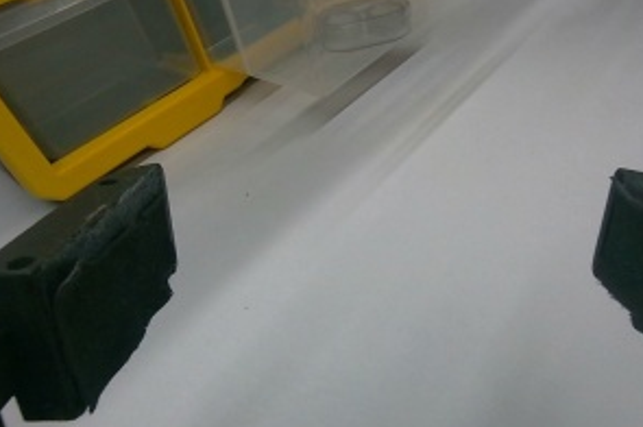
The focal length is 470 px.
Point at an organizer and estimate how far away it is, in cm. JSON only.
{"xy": [330, 3], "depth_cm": 24.9}
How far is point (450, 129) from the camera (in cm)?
26.6
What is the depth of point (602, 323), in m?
0.162
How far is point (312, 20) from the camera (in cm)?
24.4
